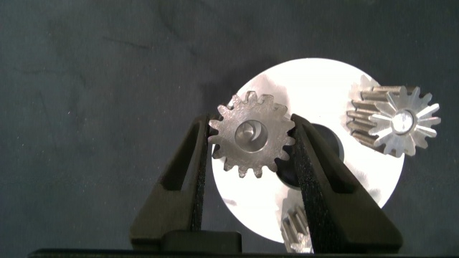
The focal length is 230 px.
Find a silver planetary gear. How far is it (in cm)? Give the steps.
Pixel: (251, 139)
Opposite edges: (251, 91), (251, 168)
Apparent span = 168 - 91 = 77 px
True span ≈ 3.6 cm
Distance from the camera = focal length * true span / apparent span = 230 * 3.6 / 77 = 10.8 cm
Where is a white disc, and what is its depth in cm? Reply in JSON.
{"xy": [313, 84], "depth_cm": 15.6}
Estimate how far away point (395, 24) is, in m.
0.157
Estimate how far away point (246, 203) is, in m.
0.171
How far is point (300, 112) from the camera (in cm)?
15.9
